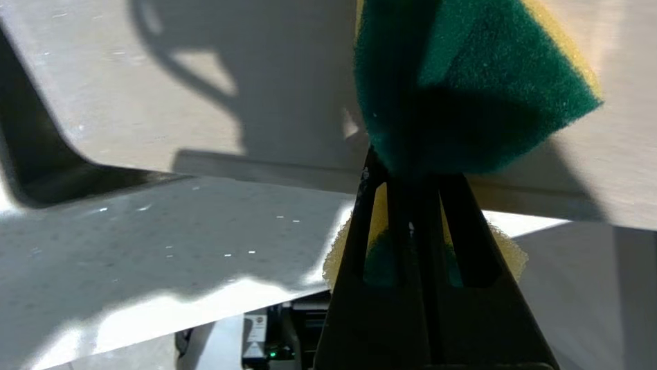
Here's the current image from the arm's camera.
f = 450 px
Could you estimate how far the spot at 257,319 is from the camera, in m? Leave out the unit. 0.979
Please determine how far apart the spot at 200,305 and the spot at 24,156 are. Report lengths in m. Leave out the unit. 0.142
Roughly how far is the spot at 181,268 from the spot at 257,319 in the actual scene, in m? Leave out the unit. 0.713
